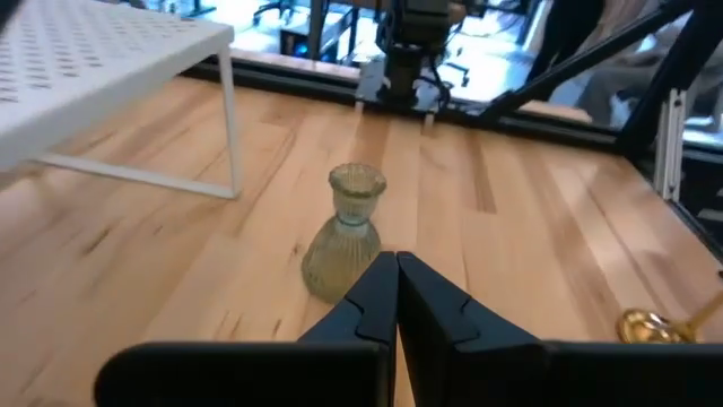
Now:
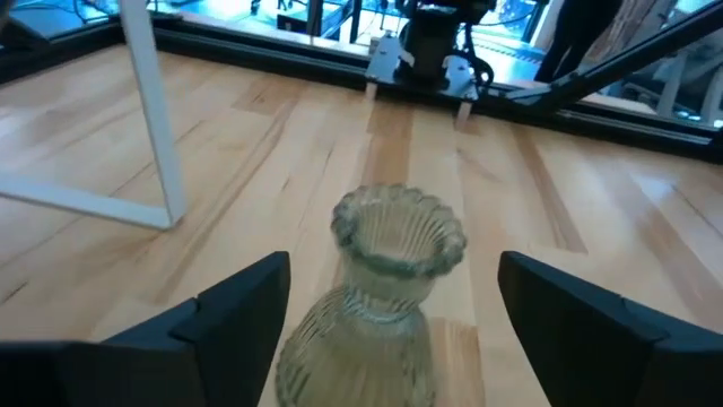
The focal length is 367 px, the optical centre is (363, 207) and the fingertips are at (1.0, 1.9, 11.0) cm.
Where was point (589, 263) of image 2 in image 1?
[496, 220]
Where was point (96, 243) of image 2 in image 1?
[192, 206]
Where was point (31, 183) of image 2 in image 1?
[145, 173]
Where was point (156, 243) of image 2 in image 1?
[227, 207]
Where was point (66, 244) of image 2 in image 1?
[176, 207]
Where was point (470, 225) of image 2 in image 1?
[420, 198]
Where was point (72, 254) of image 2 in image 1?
[181, 212]
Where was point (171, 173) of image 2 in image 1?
[237, 165]
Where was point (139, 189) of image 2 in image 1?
[212, 175]
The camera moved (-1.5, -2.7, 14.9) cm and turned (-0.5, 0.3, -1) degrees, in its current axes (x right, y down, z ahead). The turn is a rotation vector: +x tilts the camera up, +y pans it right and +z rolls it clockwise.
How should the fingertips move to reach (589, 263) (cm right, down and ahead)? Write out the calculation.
Same point in image 1: (496, 220)
Lens distortion: small
Without the rotation = (496, 220) rotated by (0.5, -0.3, 1) degrees = (494, 219)
Shift in x = 494 - 589 = -95 px
Pixels from centre = 494 - 363 = 131 px
Depth = (focal length × move right - pixels from centre × move ahead) / shift = (367 × (-1.5) - 131 × 14.9) / (-95) = (-550.5 - 1951.9) / (-95) = -2502.4 / (-95) = 26.3 cm
Right of the camera = (x - centre x) × depth / focal length = (589 - 363) × 26.3 / 367 = 16.2 cm
Down from the camera = (y - centre y) × depth / focal length = (263 - 207) × 26.3 / 367 = 4.0 cm
Offset = (right, down, depth) - fingertips = (16.2, 4.0, 26.3) - (1.0, 1.9, 11.0) = (15.2, 2.1, 15.3) cm
Would the fingertips close on that exact spot? no
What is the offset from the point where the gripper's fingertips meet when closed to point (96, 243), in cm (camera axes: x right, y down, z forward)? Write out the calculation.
Same point in image 1: (192, 206)
Lens distortion: small
Without the rotation = (192, 206) rotated by (0.5, -0.3, 1) degrees = (190, 200)
Shift in x = 190 - 96 = 94 px
Pixels from centre = 190 - 363 = -173 px
Depth = (focal length × move right - pixels from centre × move ahead) / shift = (367 × (-1.5) - (-173) × 14.9) / 94 = (-550.5 - (-2577.7)) / 94 = 2027.2 / 94 = 21.6 cm
Right of the camera ≈ -15.9 cm
Down from the camera ≈ 2.2 cm
Offset = (right, down, depth) - fingertips = (-15.9, 2.2, 21.6) - (1.0, 1.9, 11.0) = (-16.9, 0.3, 10.6) cm
Would the fingertips close on that exact spot? no
